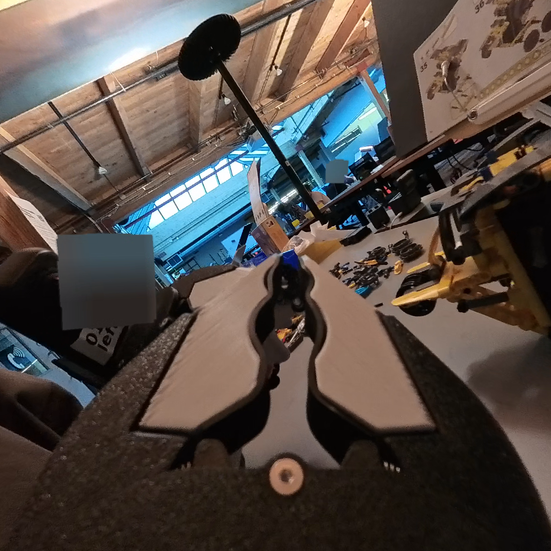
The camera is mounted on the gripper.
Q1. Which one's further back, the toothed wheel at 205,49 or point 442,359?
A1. The toothed wheel at 205,49 is the more distant one.

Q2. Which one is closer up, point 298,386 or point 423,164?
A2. That's point 298,386.

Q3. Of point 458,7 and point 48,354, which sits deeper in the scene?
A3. It would be point 48,354.

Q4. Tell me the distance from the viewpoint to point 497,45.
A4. Depth: 31.6 cm.

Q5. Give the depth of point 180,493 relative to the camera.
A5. Its depth is about 4.9 cm.

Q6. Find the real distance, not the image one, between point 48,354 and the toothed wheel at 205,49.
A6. Best guess: 469.6 cm.

